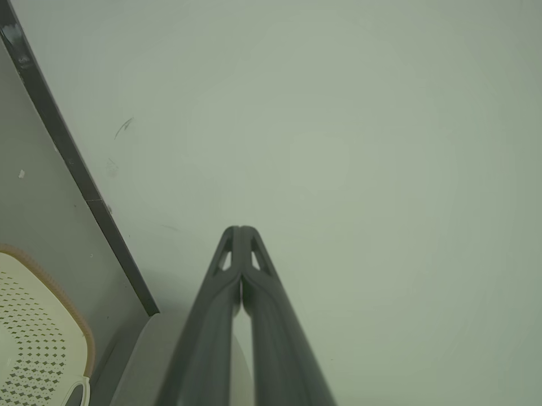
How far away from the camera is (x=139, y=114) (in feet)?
1.622

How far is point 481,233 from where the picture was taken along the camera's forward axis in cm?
59.6

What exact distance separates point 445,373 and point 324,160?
0.847 m

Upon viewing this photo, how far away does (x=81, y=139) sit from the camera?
523 mm

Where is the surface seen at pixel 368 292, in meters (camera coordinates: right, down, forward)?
(0.245, 0.228, 0.724)

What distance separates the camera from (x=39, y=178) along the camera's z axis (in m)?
0.483

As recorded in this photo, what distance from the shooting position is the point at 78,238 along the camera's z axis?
575mm

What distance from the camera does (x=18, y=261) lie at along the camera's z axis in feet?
0.990

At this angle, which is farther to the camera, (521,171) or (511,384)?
(511,384)

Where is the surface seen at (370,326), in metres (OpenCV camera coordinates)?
(0.276, 0.348, 0.799)

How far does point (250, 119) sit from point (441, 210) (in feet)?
1.378

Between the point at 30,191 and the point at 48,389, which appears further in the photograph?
the point at 30,191

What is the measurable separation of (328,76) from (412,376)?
3.207 feet

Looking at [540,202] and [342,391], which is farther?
[342,391]

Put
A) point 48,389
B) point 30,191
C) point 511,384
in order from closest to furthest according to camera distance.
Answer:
point 48,389 < point 30,191 < point 511,384

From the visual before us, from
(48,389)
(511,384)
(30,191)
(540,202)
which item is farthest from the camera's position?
(511,384)

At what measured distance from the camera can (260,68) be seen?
0.451 meters

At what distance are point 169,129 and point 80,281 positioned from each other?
39.6cm

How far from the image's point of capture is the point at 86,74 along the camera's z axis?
17.87 inches

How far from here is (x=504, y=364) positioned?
0.850 metres

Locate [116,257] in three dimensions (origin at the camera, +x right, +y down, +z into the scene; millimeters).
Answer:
(-416, 148, 703)

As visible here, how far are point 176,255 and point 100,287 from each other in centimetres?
19.8

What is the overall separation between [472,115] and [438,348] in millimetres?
685
